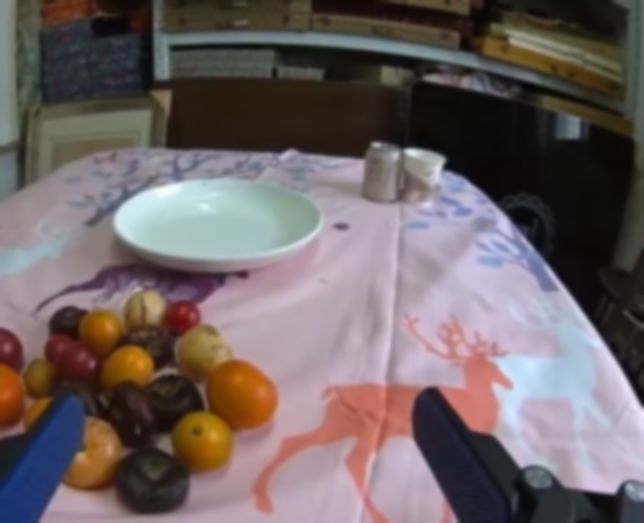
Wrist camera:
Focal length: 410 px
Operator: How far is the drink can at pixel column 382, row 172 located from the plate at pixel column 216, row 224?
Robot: Approximately 28.8 centimeters.
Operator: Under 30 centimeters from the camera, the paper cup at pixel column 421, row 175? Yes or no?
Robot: No.
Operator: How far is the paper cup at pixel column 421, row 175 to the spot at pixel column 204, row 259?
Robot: Approximately 40.4 centimeters.
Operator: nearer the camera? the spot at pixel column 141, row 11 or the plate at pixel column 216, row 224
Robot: The plate at pixel column 216, row 224.
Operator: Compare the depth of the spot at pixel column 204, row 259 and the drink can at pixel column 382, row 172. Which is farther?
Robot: The drink can at pixel column 382, row 172.
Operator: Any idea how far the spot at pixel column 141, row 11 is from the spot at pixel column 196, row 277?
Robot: Approximately 161.6 centimeters.
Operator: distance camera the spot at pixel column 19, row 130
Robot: Approximately 131.4 centimeters.
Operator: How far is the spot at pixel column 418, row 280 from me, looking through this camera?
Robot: Approximately 43.9 centimeters.
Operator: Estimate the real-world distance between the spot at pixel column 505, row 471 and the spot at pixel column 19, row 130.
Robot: Approximately 190.1 centimeters.
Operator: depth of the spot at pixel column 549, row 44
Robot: Approximately 116.6 centimeters.
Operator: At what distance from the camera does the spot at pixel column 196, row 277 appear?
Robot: Approximately 40.7 centimeters.
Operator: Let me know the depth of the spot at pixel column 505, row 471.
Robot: Approximately 7.1 centimeters.
